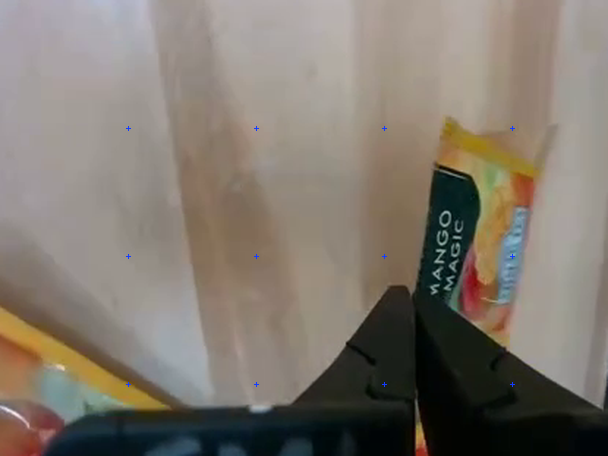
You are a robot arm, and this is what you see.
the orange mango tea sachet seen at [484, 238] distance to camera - 6 in
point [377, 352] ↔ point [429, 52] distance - 4 in
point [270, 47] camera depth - 4 in
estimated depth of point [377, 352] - 3 in
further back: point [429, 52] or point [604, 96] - Point [604, 96]
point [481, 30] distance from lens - 5 in
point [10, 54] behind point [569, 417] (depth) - 2 in
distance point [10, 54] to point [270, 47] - 2 in
